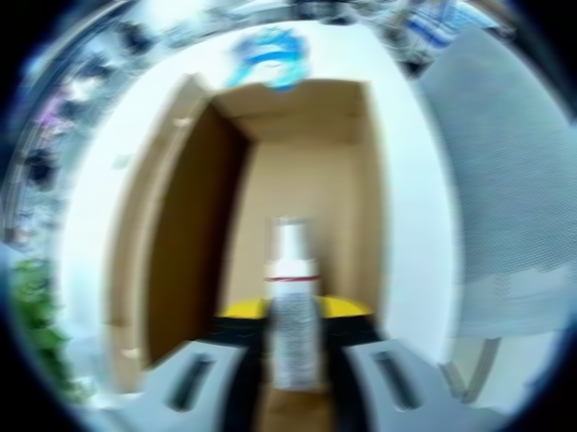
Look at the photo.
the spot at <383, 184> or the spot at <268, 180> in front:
The spot at <383, 184>.
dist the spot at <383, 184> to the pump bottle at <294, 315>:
0.09 m.
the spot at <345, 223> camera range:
0.19 m.
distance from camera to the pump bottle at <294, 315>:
0.10 m.
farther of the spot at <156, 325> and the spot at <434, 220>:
The spot at <434, 220>.
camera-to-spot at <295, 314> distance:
0.10 m.
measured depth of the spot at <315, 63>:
0.29 m.
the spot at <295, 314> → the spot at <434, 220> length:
0.18 m.
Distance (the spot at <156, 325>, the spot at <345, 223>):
0.20 m.
